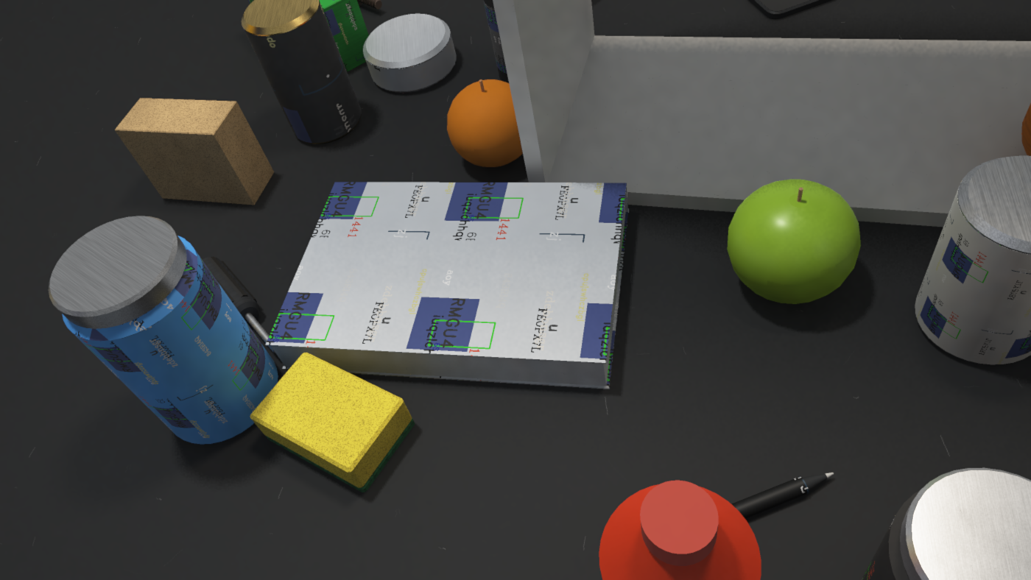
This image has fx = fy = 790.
Input: Depth to the sponge near (x=334, y=420), please.
Output: 497 millimetres
Input: What depth would a depth sensor at the camera report for the can near (x=409, y=53)?
Output: 731 millimetres
Input: Find which of the jar near (x=163, y=327) and the box near (x=196, y=149) lies farther from the camera.
Output: the box
Input: Along the camera's depth axis, how much farther is the spot at (x=782, y=182) than the spot at (x=633, y=531)?
Output: 179 millimetres
Input: closest to cam between the spot at (x=351, y=343) and the spot at (x=1009, y=67)?
Output: the spot at (x=351, y=343)
Input: From the camera, how far is the spot at (x=777, y=57)?
Output: 678 millimetres
Input: More than 400 millimetres between the camera and the spot at (x=542, y=376)?
Output: yes
Input: Is the spot at (x=263, y=575) more than 300 millimetres from where the picture was taken?
Output: yes
